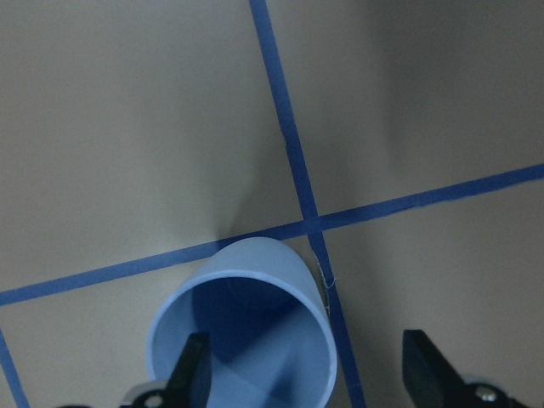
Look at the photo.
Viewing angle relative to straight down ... 10 deg
